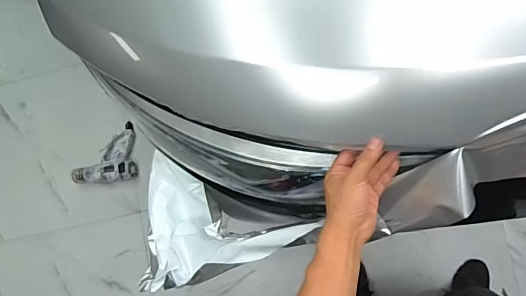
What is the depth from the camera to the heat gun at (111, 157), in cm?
150.9
